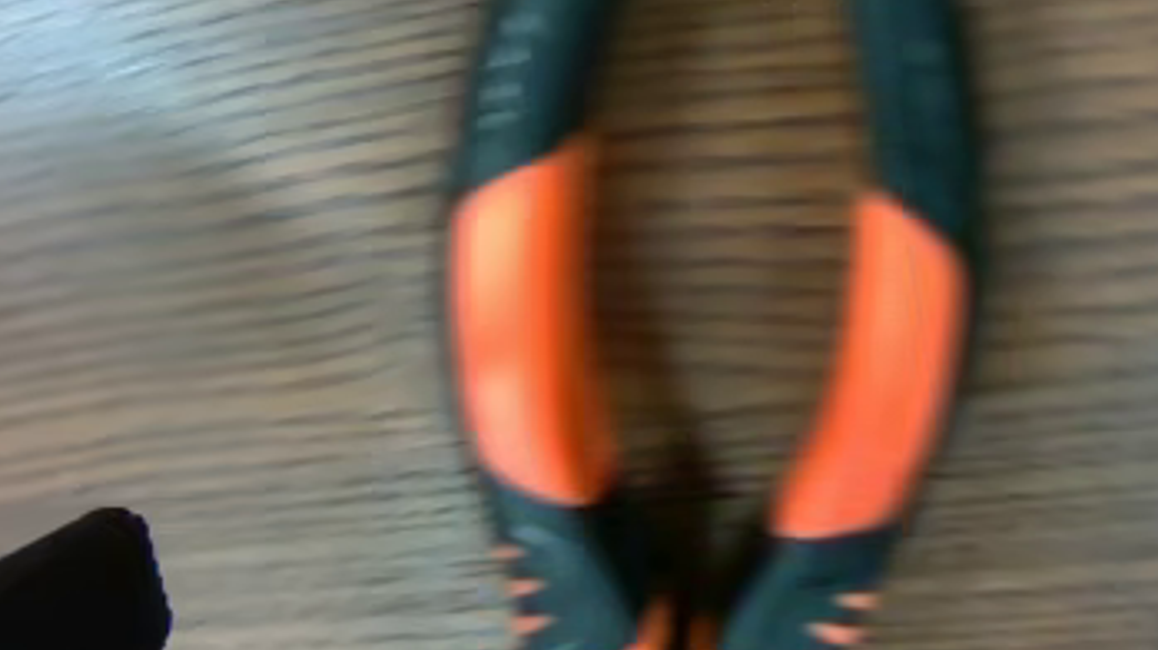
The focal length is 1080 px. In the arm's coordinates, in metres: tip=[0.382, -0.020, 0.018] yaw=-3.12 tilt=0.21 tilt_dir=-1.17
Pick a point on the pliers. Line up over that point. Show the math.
Pliers: pixel (874, 379)
Where the gripper would land: (701, 411)
Error right in the picture ~ 0.018 m
Error up in the picture ~ 0.013 m
Picture right, in the arm's axes = (cos(yaw), sin(yaw)) = (cos(-3.12), sin(-3.12)) = (-1.000, -0.022)
Picture up, in the arm's axes = (-sin(yaw), cos(yaw)) = (0.022, -1.000)
Move = error right * picture right + error up * picture up = 0.018 * (-1.000, -0.022) + 0.013 * (0.022, -1.000) = (-0.018, -0.013) m
New position = tip + move = (0.382, -0.020) + (-0.018, -0.013) = (0.364, -0.033) m
Distance to move = sqrt((-0.018)**2 + (-0.013)**2) = 0.022 m
Lined up before moving (within 0.02 m)? 0.022 >= 0.02, so no
